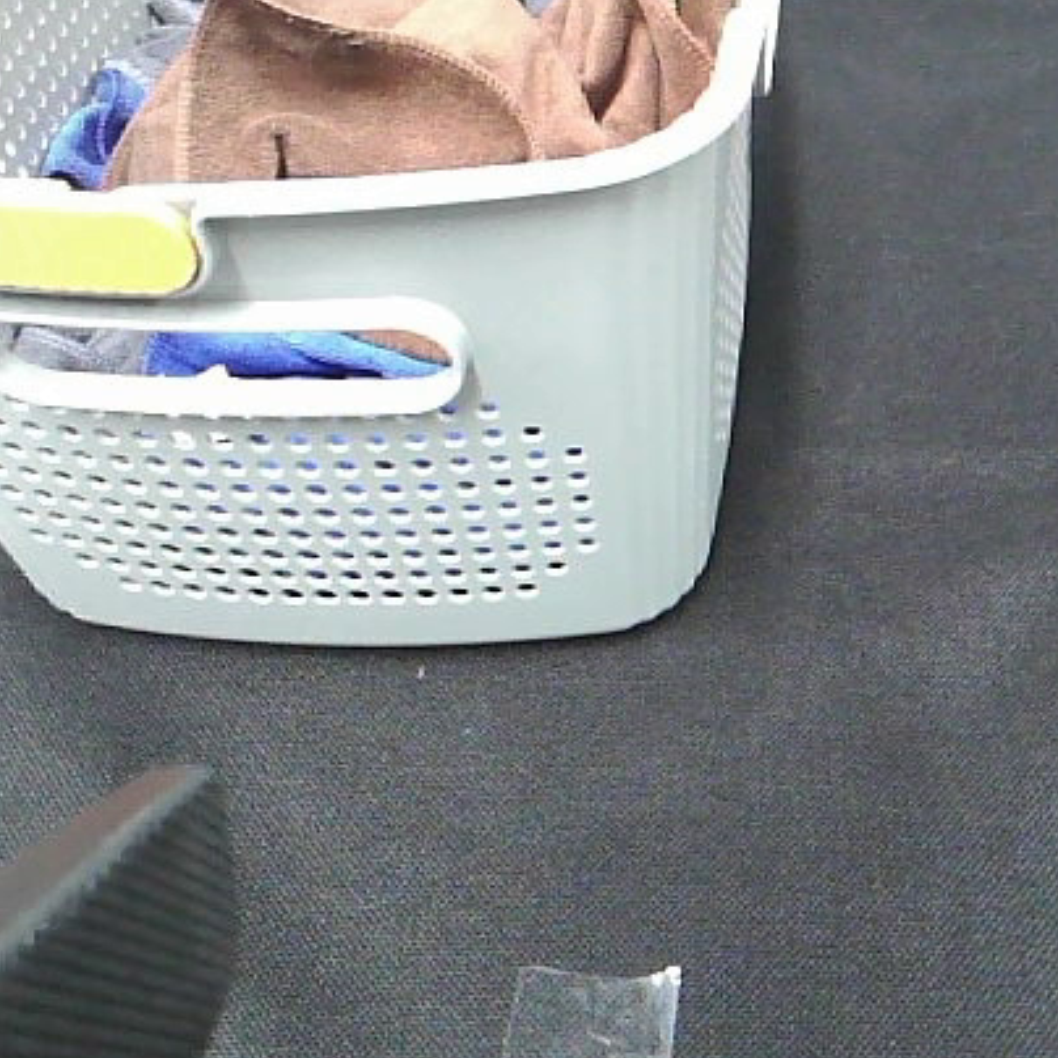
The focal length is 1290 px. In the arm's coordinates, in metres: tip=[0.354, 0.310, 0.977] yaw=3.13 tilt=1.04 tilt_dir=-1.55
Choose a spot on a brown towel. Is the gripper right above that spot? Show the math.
Brown towel: pixel (399, 64)
Where the gripper would land: below the image
Gap right in the image ≈ -0.107 m
Gap up in the image ≈ 0.347 m
Image right, in the arm's axes = (cos(yaw), sin(yaw)) = (cos(3.13), sin(3.13)) = (-1.000, 0.012)
Image up, in the arm's axes = (-sin(yaw), cos(yaw)) = (-0.012, -1.000)
Move = gap right * image right + gap up * image up = -0.107 * (-1.000, 0.012) + 0.347 * (-0.012, -1.000) = (0.103, -0.348) m
Goal = tip + move = (0.354, 0.310) + (0.103, -0.348) = (0.457, -0.038) m
Length of the move = sqrt(0.103^2 + (-0.348)^2) = 0.363 m
Lined up (within 0.02 m)? 0.363 >= 0.02, so no
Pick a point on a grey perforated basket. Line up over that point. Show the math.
Grey perforated basket: pixel (399, 506)
Where the gripper would land: below the image
Gap right in the image ≈ -0.089 m
Gap up in the image ≈ 0.177 m
Image right, in the arm's axes = (cos(yaw), sin(yaw)) = (cos(3.13), sin(3.13)) = (-1.000, 0.012)
Image up, in the arm's axes = (-sin(yaw), cos(yaw)) = (-0.012, -1.000)
Move = gap right * image right + gap up * image up = -0.089 * (-1.000, 0.012) + 0.177 * (-0.012, -1.000) = (0.087, -0.178) m
Goal = tip + move = (0.354, 0.310) + (0.087, -0.178) = (0.441, 0.132) m
Length of the move = sqrt(0.087^2 + (-0.178)^2) = 0.198 m
Lined up before moving (within 0.02 m)? 0.198 >= 0.02, so no
